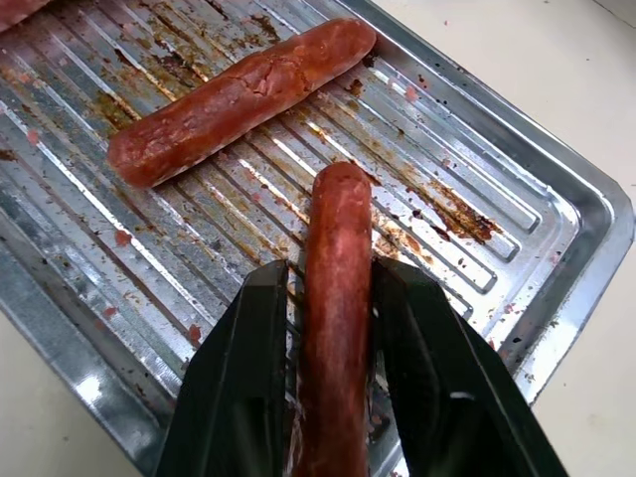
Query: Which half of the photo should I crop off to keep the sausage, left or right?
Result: right
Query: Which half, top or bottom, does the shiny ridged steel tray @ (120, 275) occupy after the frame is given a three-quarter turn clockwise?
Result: bottom
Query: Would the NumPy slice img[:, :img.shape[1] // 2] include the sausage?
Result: yes
